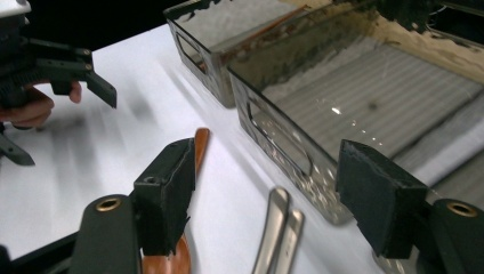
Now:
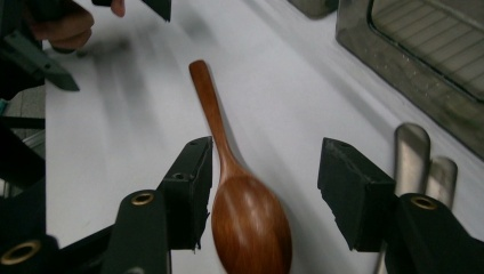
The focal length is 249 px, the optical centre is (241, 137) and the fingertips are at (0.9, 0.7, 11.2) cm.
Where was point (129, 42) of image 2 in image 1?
[84, 120]
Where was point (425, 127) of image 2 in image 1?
[289, 189]
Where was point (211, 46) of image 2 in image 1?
[152, 127]
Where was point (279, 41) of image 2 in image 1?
[202, 124]
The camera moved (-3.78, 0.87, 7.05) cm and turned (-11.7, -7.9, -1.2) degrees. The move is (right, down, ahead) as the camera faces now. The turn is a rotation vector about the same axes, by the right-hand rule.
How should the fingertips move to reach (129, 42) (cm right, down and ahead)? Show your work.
In image 1: (84, 120)
Lens distortion: small
Without the rotation = (84, 120) rotated by (11.7, 7.9, 1.2) degrees = (125, 68)
Shift in y = 68 - 42 = 26 px
Pixels from centre = 68 - 137 = -69 px
Depth = (focal length * move down - pixels from centre * move ahead) / shift = (249 * 0.87 - (-69) * 7.05) / 26 = (216.63 - (-486.45)) / 26 = 703.08 / 26 = 27.0 cm
Right of the camera: about -12.3 cm
Down from the camera: about -10.3 cm
Offset = (right, down, depth) - fingertips = (-12.3, -10.3, 27.0) - (0.9, 0.7, 11.2) = (-13.2, -11.0, 15.8) cm
Between the fingers? no
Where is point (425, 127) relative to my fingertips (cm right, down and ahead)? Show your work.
In image 1: (289, 189)
Lens distortion: small
Without the rotation = (289, 189) rotated by (11.7, 7.9, 1.2) degrees = (324, 140)
Shift in x = 324 - 425 = -101 px
Pixels from centre = 324 - 241 = 83 px
Depth = (focal length * move right - pixels from centre * move ahead) / shift = (249 * (-3.78) - 83 * 7.05) / (-101) = (-941.22 - 585.15) / (-101) = -1526.37 / (-101) = 15.1 cm
Right of the camera = (x - centre x) * depth / focal length = (425 - 241) * 15.1 / 249 = 11.2 cm
Down from the camera = (y - centre y) * depth / focal length = (127 - 137) * 15.1 / 249 = -0.6 cm
Offset = (right, down, depth) - fingertips = (11.2, -0.6, 15.1) - (0.9, 0.7, 11.2) = (10.3, -1.3, 3.9) cm
Between the fingers? no
